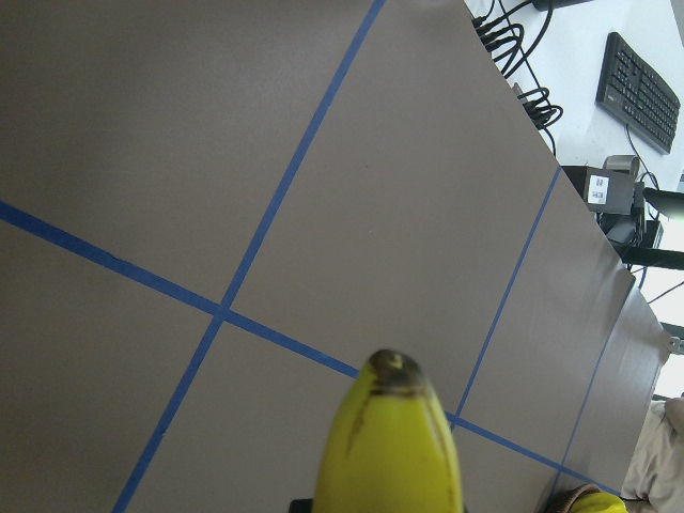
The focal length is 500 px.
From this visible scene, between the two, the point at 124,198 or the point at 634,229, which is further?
the point at 634,229

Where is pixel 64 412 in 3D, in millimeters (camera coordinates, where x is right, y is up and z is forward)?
(-192, -106, 342)

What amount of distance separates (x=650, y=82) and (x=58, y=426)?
1.295 metres

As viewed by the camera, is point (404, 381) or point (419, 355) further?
point (419, 355)

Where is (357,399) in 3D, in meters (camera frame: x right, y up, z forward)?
(0.004, -0.039, 0.138)

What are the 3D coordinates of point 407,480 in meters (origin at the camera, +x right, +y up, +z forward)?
(0.016, -0.056, 0.124)

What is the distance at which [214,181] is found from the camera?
0.387 meters

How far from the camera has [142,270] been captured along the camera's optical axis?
1.188ft

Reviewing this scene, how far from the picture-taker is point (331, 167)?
0.459m

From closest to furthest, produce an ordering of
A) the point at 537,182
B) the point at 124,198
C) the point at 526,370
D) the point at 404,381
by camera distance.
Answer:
1. the point at 404,381
2. the point at 124,198
3. the point at 537,182
4. the point at 526,370

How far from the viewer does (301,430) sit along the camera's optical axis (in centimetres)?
48.8

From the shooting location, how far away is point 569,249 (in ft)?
2.613

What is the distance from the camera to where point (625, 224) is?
1.097 meters

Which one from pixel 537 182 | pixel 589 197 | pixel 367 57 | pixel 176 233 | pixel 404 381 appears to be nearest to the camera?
pixel 404 381

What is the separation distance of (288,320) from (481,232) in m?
0.301

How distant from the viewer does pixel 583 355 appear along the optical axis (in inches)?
35.36

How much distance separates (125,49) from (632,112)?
43.29 inches

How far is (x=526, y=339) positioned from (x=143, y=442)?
56.9 centimetres

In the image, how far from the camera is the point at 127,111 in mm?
338

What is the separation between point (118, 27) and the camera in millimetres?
326

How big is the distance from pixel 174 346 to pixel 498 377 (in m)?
0.496

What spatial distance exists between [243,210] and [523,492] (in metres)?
0.717
